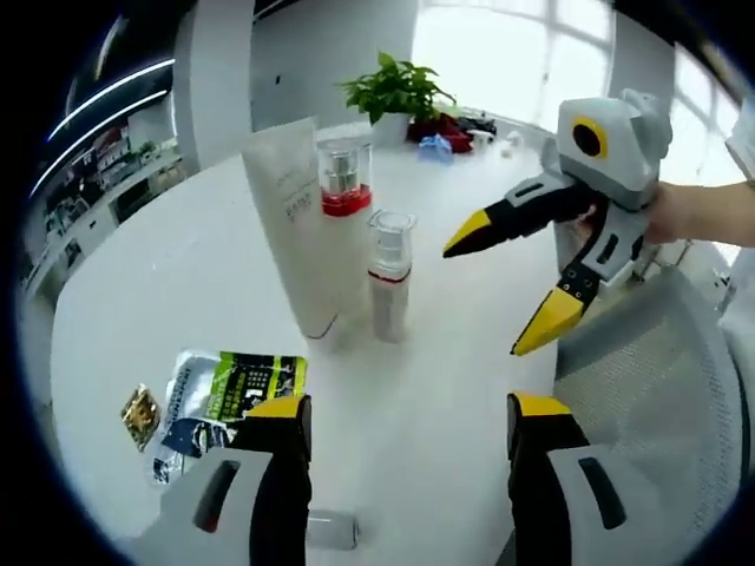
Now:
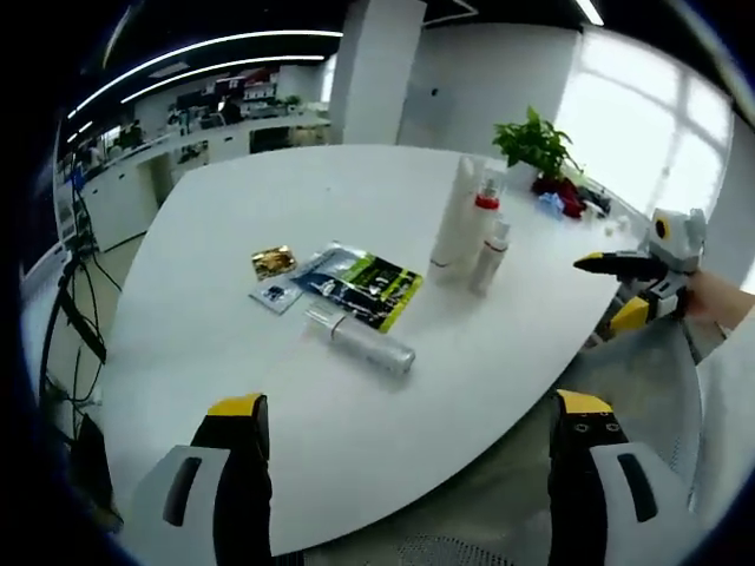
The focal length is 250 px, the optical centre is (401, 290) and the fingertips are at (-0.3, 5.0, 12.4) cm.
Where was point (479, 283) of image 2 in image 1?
[389, 328]
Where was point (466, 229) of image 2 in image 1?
[326, 261]
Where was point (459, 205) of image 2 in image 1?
[287, 236]
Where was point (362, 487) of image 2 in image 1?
out of view
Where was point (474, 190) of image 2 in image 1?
[312, 190]
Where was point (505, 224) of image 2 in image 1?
[392, 232]
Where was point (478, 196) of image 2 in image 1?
[326, 196]
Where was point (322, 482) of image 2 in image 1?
out of view
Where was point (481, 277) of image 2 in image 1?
[389, 321]
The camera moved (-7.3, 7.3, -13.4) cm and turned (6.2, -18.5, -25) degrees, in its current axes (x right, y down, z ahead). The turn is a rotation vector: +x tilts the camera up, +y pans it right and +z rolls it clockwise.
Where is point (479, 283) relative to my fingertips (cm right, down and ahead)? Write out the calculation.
Match in image 1: (389, 328)
Lens distortion: small
With the camera's turn undone = (389, 328) rotated by (-6.2, 18.5, 25) degrees = (447, 366)
Parallax in y = 366 - 283 = 83 px
Pixels from centre = 366 - 290 = 76 px
Depth = (focal length · move down - pixels from centre · move ahead) / parallax = (250 · 7.3 - 76 · (-13.4)) / 83 = (1825 - (-1018.4)) / 83 = 2843.4 / 83 = 34.3 cm
Right of the camera ≈ 11.0 cm
Down from the camera ≈ -1.0 cm
Offset = (right, down, depth) - fingertips = (11.0, -1.0, 34.3) - (-0.3, 5.0, 12.4) = (11.3, -6.0, 21.9) cm
Between the fingers? no
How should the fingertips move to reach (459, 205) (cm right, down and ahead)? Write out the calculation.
Match in image 1: (287, 236)
Lens distortion: too large to triangulate
Depth by eye ≈ 27.8 cm
Right of the camera ≈ 6.8 cm
Down from the camera ≈ -10.0 cm
Offset = (right, down, depth) - fingertips = (6.8, -10.0, 27.8) - (-0.3, 5.0, 12.4) = (7.1, -15.0, 15.4) cm
Between the fingers? no
